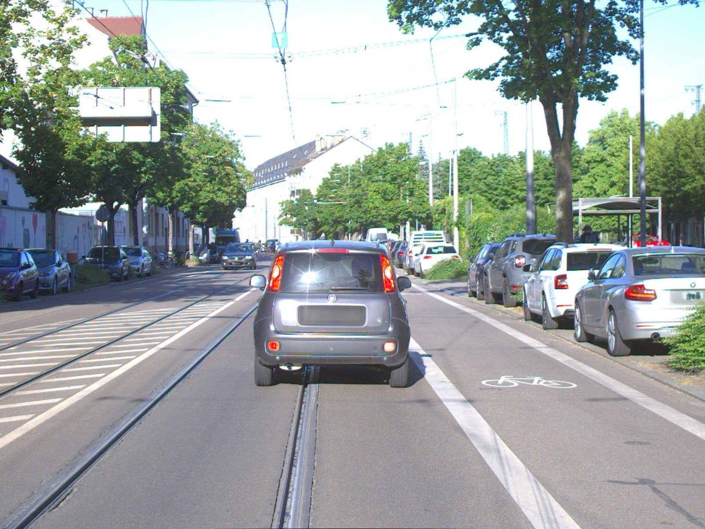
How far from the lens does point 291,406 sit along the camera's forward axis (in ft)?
44.8

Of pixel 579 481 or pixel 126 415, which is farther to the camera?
pixel 126 415

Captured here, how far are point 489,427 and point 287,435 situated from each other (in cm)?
177

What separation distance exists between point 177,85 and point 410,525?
60211 millimetres

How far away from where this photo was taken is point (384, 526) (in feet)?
26.7

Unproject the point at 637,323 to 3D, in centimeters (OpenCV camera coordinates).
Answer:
(364, 74, 1931)

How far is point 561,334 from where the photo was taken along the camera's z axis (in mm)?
24630

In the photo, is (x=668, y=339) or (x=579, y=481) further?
(x=668, y=339)

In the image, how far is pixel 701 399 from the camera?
1518 cm

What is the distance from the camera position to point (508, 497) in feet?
29.9

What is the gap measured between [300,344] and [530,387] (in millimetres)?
2816

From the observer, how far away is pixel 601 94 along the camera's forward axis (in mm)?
32184

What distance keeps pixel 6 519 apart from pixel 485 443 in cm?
441

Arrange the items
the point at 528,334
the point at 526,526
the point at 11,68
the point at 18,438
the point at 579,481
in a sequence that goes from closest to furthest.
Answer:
the point at 526,526 < the point at 579,481 < the point at 18,438 < the point at 528,334 < the point at 11,68

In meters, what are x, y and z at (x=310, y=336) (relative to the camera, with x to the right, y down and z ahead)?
(-0.40, 0.69, 14.75)

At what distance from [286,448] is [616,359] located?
9.77 m

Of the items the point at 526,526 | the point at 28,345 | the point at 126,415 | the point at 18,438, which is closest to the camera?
the point at 526,526

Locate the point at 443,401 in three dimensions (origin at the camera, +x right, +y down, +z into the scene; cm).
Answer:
(87, 131, 1457)

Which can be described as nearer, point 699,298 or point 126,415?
point 126,415

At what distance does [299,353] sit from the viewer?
1469cm

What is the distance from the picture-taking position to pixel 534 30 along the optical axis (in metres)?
29.4

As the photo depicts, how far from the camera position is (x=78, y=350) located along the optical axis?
21.0m

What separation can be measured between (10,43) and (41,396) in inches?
1063
